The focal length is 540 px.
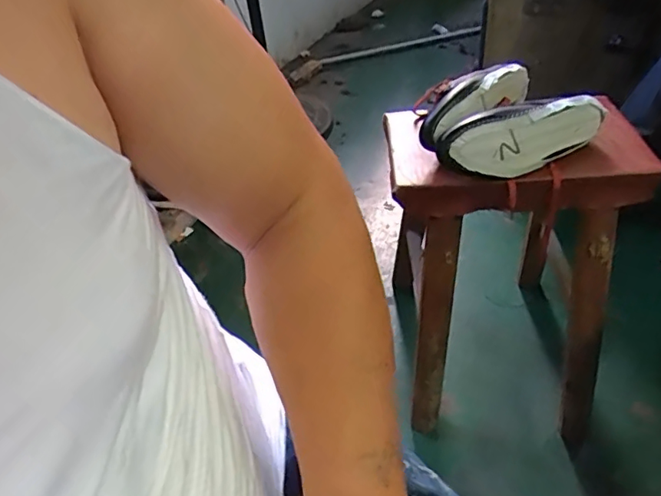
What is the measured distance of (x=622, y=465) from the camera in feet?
3.12

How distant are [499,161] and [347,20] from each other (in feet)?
7.17

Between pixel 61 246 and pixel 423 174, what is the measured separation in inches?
25.53

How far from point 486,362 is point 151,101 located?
3.451 ft

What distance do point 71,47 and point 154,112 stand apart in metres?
0.04

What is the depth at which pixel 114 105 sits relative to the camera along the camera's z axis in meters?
0.22

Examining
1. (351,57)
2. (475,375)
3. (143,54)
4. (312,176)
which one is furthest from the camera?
(351,57)

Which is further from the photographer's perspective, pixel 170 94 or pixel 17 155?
pixel 170 94

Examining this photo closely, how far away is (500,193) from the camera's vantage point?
749mm

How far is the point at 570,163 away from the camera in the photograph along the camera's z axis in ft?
2.47

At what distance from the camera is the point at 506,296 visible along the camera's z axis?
1.16 m

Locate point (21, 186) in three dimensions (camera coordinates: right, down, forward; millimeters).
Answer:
(-99, -20, 174)

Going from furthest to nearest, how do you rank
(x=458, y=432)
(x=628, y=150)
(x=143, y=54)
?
(x=458, y=432) → (x=628, y=150) → (x=143, y=54)

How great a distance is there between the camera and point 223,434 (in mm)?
308

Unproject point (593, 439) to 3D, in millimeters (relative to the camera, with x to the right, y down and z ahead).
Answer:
(478, 349, 991)

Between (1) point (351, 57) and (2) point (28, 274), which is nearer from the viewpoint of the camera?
(2) point (28, 274)

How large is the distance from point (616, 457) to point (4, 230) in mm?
1064

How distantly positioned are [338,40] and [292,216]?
92.94 inches

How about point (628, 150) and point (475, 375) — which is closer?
point (628, 150)

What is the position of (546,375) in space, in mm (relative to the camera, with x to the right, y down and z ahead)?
(434, 257, 1095)

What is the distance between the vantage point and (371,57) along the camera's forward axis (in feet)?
7.23

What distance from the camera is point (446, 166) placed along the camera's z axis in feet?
2.43

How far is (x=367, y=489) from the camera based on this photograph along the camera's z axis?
0.29m
